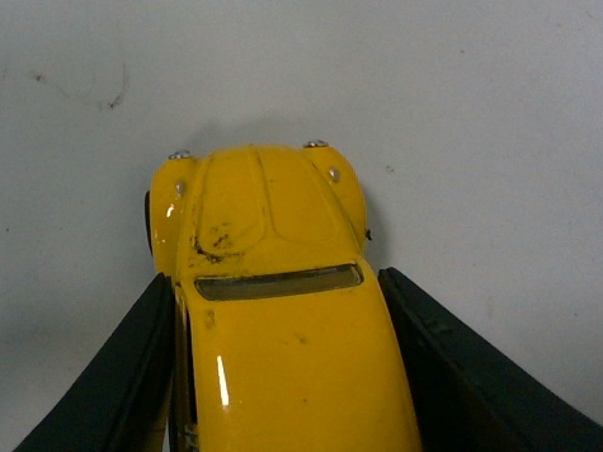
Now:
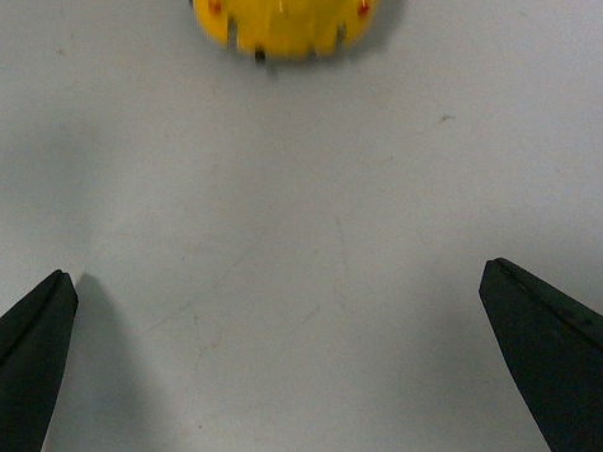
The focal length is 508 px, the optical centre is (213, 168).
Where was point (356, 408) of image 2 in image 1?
out of view
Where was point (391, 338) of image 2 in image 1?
out of view
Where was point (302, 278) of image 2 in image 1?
out of view
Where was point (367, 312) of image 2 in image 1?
out of view
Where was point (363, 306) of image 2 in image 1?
out of view
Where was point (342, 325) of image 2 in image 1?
out of view
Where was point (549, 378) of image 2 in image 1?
on the gripper
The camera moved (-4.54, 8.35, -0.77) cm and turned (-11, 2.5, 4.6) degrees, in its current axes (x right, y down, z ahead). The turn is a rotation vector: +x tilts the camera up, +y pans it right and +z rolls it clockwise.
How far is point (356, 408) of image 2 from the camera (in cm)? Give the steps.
Match in image 1: out of view, so can't triangulate
Depth ≈ 10.2 cm
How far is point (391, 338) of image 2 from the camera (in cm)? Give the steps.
Match in image 1: out of view, so can't triangulate
Depth ≈ 10.6 cm
